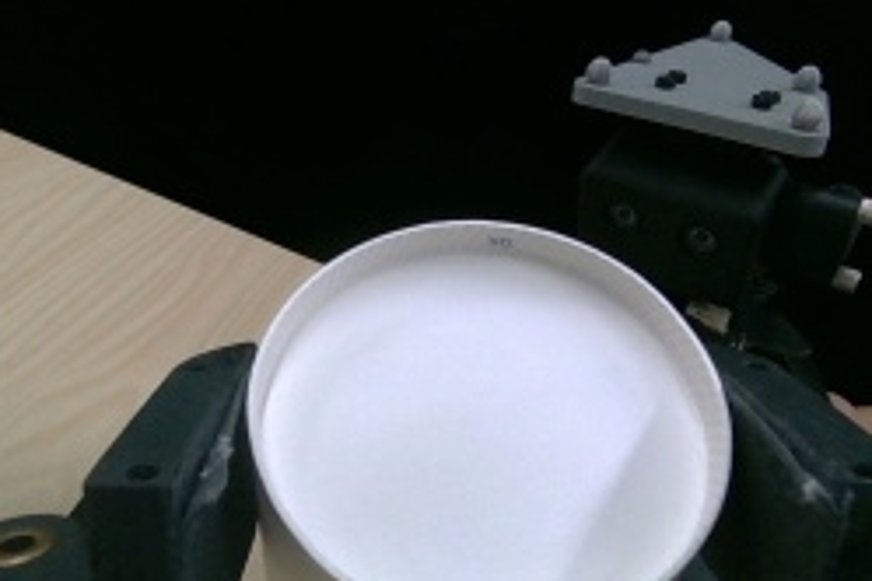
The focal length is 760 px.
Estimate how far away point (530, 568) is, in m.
0.078
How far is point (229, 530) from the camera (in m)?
0.082
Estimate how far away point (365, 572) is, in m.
0.076
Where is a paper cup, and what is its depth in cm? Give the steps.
Pixel: (492, 425)
Edges: (260, 495), (723, 495)
Apparent size = 723 - 260 = 463 px
Actual size ≈ 4.7 cm
Depth = focal length × actual size / apparent size = 760 × 4.7 / 463 = 7.7 cm
